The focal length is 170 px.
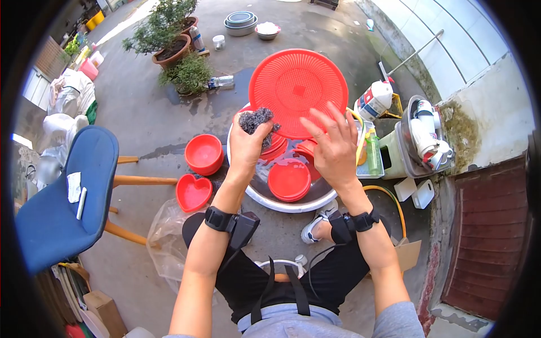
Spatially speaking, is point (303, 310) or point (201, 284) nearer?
point (201, 284)

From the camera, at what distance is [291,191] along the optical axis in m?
0.819

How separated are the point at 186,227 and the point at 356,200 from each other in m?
0.361

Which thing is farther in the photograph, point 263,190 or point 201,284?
point 263,190

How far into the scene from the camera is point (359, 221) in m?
0.291

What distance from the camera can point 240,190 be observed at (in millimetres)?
293

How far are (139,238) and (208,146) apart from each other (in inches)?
27.19

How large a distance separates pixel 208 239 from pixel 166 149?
0.771 m

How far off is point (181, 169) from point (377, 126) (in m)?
1.167

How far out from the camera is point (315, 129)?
28.3cm

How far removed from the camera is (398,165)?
67.8cm

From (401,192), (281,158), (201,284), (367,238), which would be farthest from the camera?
(401,192)

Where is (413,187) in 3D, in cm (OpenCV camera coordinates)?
(84.8, 8.2, 80.9)

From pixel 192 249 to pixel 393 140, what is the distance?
34.69 inches

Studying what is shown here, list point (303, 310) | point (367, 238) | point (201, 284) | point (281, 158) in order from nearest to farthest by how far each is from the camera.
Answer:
point (201, 284) < point (367, 238) < point (303, 310) < point (281, 158)

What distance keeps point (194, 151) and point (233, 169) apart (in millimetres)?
548

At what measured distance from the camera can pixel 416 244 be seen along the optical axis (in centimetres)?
57.7

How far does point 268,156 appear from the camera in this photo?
0.708 metres

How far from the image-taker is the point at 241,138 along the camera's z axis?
0.955 ft

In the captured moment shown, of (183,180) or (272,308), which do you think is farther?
(183,180)

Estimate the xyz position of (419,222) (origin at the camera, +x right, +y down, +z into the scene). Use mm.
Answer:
(944, 312, 805)

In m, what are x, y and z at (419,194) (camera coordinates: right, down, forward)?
(0.872, 0.118, 0.772)

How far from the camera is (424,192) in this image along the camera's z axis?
0.767m
